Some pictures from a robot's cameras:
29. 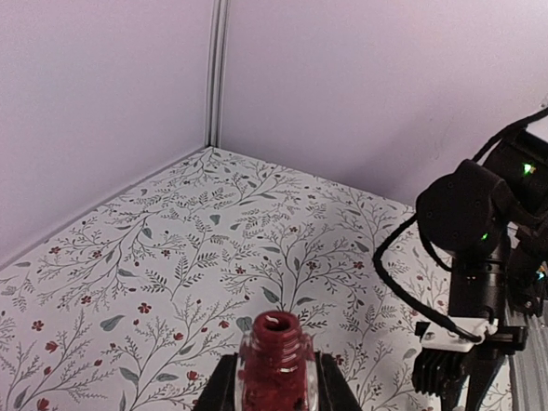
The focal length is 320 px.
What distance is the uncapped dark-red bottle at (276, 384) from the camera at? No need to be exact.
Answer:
~71 millimetres.
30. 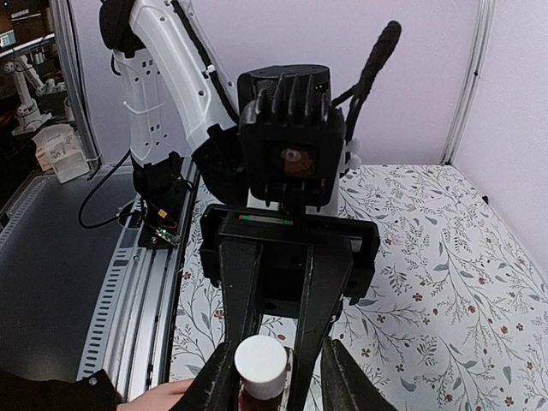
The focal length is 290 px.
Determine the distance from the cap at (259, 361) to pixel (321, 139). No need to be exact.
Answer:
~69 millimetres.
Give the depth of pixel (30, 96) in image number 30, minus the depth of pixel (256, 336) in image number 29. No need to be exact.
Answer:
797 millimetres.
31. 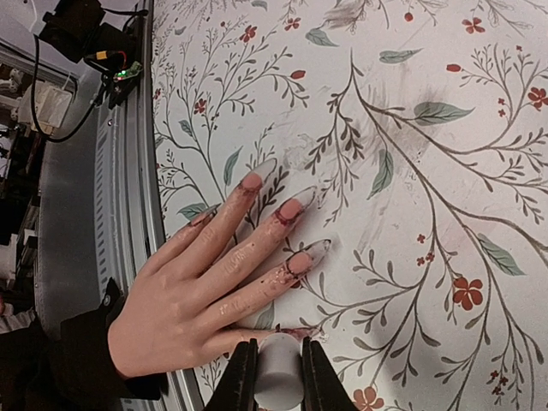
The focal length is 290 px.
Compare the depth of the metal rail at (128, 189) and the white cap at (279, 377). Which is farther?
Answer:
The metal rail.
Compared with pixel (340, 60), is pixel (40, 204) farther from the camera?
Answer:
Yes.
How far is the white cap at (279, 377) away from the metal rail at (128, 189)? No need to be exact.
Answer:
~266 millimetres.
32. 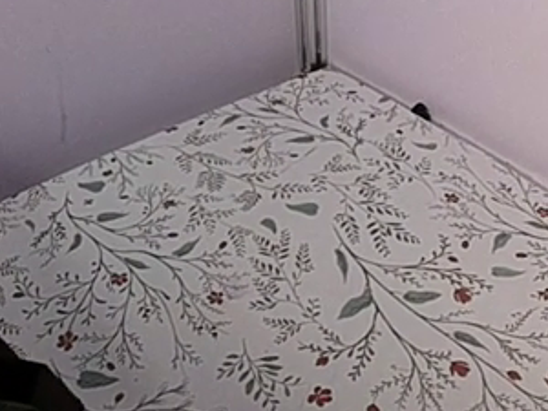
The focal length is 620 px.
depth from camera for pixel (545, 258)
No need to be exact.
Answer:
~514 millimetres.
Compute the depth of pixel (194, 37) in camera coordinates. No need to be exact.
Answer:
~755 millimetres.
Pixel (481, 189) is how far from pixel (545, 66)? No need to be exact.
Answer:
~138 millimetres.
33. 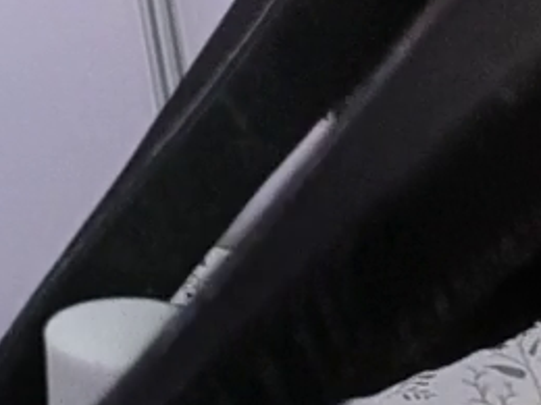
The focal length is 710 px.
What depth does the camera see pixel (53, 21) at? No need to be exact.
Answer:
~670 millimetres.
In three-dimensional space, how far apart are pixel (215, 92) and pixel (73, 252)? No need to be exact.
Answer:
~24 millimetres.
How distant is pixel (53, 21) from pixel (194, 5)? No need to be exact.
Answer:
~171 millimetres.
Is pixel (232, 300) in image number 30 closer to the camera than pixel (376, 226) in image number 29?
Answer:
Yes.
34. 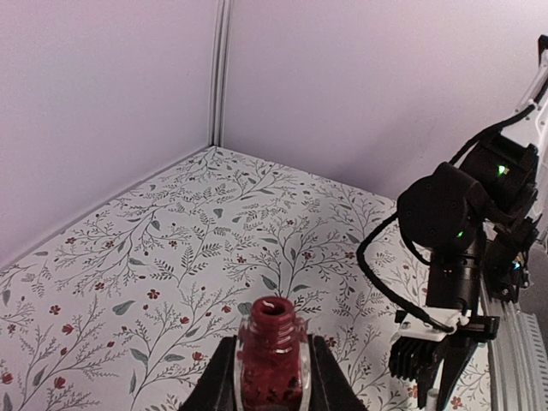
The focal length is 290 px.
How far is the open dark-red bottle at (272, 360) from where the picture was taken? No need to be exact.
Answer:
~72 millimetres.
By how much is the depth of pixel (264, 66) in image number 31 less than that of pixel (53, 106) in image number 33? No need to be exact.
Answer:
476 millimetres.
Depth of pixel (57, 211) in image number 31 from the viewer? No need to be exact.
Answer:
~438 millimetres.
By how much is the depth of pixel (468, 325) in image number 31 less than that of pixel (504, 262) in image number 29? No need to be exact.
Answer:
125 millimetres.
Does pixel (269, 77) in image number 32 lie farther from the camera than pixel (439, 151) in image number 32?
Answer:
Yes.
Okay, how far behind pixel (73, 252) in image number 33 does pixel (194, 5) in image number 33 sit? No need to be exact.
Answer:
~697 millimetres.
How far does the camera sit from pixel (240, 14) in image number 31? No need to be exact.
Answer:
~239 millimetres.
